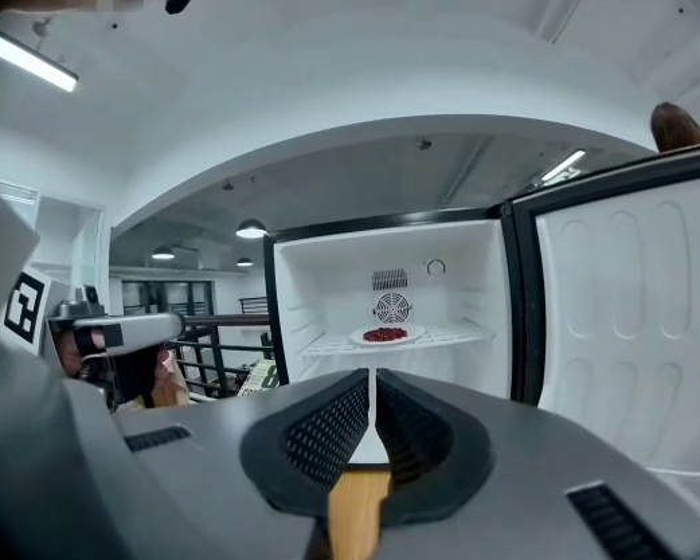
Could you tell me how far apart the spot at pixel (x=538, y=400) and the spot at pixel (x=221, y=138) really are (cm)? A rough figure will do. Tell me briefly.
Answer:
The distance is about 226 centimetres.
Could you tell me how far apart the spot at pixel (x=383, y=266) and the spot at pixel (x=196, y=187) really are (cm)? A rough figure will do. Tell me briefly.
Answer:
The distance is about 208 centimetres.
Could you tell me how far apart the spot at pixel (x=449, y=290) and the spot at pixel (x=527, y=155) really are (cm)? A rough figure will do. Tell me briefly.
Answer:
The distance is about 414 centimetres.
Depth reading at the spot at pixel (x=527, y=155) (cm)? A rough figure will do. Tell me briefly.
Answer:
Close to 245 centimetres.
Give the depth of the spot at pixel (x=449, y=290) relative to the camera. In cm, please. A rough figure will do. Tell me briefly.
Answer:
I'd estimate 48 centimetres.
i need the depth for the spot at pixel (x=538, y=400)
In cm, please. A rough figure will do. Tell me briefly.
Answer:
The spot at pixel (x=538, y=400) sits about 20 centimetres away.
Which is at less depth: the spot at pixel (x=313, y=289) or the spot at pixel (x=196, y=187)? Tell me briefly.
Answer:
Should be the spot at pixel (x=313, y=289).
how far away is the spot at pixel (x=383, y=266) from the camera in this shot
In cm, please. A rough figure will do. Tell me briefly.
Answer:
Roughly 51 centimetres.
